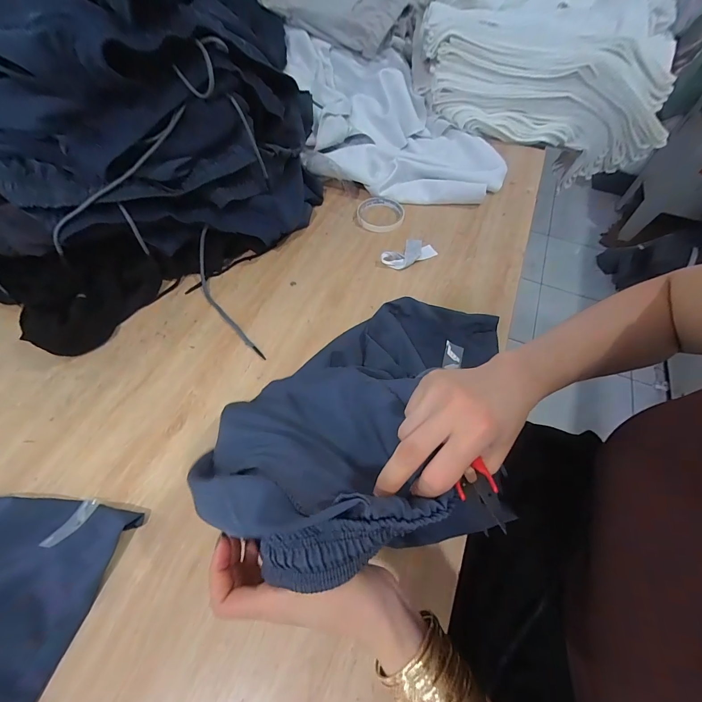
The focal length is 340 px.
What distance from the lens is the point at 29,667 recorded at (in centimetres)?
28.9

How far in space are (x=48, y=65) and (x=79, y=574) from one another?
19.55 inches

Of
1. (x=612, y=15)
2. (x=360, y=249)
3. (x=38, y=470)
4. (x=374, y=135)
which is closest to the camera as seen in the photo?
(x=38, y=470)

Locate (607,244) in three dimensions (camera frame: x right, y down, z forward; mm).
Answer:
(1328, -552, 1755)

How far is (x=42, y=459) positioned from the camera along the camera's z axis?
1.274ft

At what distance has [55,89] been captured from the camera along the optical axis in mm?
361

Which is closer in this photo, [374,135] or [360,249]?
[360,249]

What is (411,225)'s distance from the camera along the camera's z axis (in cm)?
62.1

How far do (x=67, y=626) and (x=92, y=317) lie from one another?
13.88 inches

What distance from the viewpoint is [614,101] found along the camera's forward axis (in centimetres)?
71.1

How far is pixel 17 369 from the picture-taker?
449 mm

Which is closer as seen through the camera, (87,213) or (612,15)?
(87,213)

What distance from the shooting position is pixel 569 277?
1.639m

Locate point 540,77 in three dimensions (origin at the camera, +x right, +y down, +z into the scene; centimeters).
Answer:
(40.1, -57.9, 71.8)

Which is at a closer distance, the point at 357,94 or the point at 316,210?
the point at 316,210

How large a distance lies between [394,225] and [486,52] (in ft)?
1.529

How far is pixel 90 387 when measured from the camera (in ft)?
1.438

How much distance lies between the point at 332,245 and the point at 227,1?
1.529 feet

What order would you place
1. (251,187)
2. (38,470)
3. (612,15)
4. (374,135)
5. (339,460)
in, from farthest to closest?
(612,15) → (374,135) → (251,187) → (38,470) → (339,460)

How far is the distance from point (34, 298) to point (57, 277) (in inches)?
1.43

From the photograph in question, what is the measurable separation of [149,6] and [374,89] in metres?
0.491

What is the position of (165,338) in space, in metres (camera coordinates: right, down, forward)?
(-0.265, -0.018, 0.484)

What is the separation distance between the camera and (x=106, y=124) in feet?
1.303
